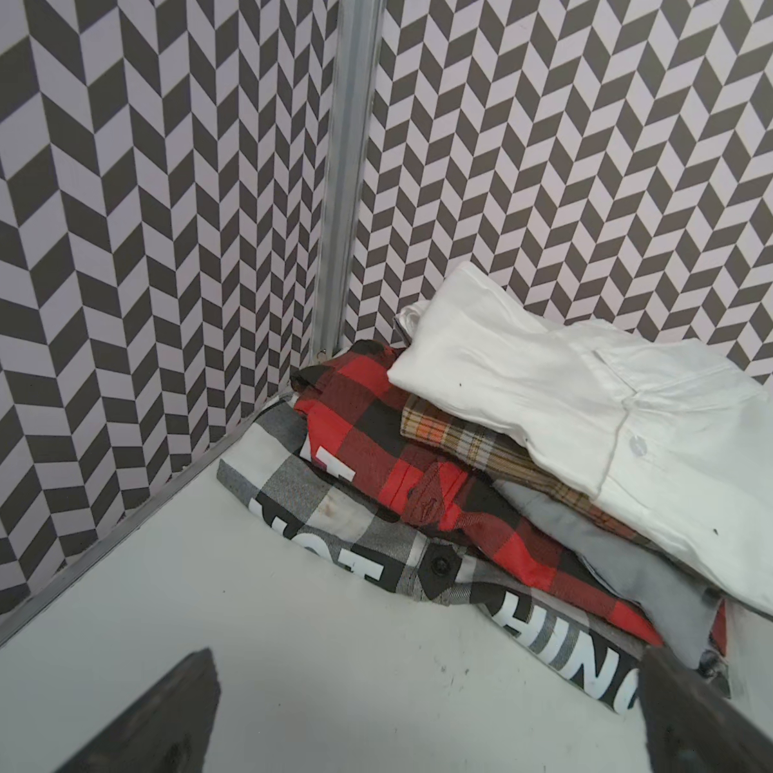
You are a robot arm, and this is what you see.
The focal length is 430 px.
- left or right the folded white shirt at (652, 469): right
- viewer distance to the folded white shirt at (652, 469): 24.0 cm
